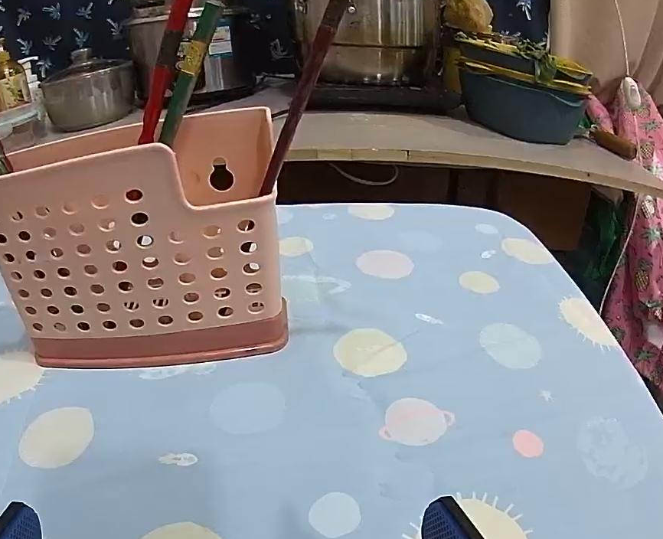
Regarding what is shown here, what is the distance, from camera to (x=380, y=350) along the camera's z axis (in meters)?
0.30

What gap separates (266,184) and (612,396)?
25.8 centimetres

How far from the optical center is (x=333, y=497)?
0.21 metres

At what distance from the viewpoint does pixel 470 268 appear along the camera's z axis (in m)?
0.40

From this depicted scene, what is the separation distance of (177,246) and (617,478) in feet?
0.94

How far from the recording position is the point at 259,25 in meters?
1.03

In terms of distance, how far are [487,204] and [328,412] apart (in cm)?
60.1

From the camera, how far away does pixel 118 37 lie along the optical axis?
1003 mm

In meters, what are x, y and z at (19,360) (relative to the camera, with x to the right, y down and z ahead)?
(-0.228, 0.059, 0.291)

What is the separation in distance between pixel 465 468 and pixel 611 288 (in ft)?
2.46

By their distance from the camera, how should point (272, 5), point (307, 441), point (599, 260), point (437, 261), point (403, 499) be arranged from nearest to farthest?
1. point (403, 499)
2. point (307, 441)
3. point (437, 261)
4. point (599, 260)
5. point (272, 5)

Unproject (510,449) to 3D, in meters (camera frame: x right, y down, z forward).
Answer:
(0.104, 0.093, 0.239)

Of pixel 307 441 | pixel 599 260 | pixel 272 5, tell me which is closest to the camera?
pixel 307 441

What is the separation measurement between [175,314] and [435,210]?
321mm

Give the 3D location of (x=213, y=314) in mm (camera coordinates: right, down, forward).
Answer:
(-72, 27, 284)

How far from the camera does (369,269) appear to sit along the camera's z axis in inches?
15.40

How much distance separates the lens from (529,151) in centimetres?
66.0

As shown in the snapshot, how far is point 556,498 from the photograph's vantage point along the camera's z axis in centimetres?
21.0

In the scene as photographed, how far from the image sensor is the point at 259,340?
0.989ft

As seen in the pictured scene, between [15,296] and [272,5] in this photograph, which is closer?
[15,296]

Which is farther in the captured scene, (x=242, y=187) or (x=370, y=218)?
(x=370, y=218)

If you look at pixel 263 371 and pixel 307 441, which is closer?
pixel 307 441

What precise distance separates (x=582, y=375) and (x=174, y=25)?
0.32 meters
